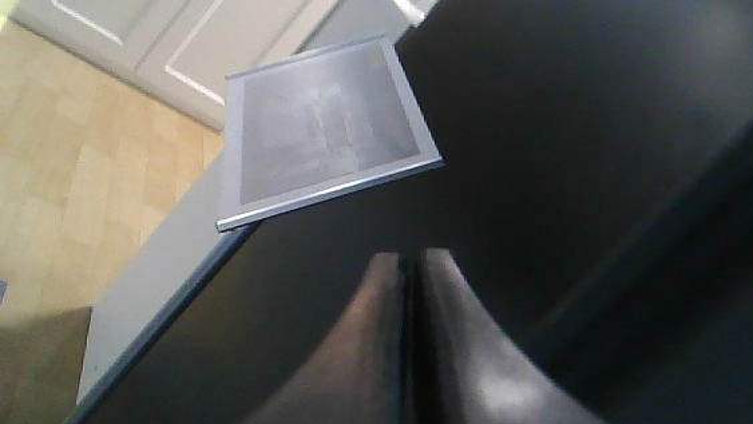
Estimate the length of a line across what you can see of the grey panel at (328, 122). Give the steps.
Real size: about 20.6 cm
Opposite edges: (223, 155), (413, 96)
Apparent size = sqrt((413 - 223)^2 + (155 - 96)^2) = 199 px
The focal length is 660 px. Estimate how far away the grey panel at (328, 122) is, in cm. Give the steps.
Distance from the camera = focal length * real size / apparent size = 660 * 20.6 / 199 = 68.3 cm
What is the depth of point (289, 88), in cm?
74.8
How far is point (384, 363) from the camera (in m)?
0.082
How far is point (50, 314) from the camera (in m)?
1.771
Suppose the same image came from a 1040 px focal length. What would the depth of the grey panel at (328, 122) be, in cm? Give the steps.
Distance from the camera = focal length * real size / apparent size = 1040 * 20.6 / 199 = 107.7 cm
